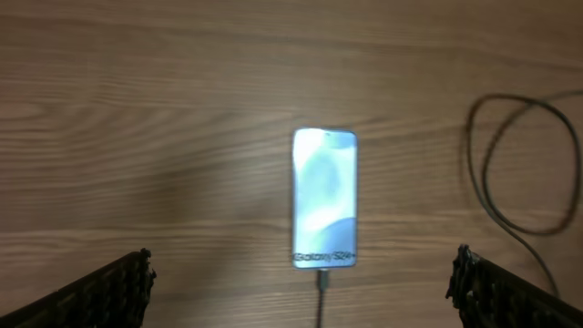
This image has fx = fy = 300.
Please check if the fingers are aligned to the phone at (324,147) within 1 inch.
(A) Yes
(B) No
(B) No
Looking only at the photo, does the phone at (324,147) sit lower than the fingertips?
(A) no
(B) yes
(A) no
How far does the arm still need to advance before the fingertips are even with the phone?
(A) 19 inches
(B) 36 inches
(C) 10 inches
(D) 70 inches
(C) 10 inches
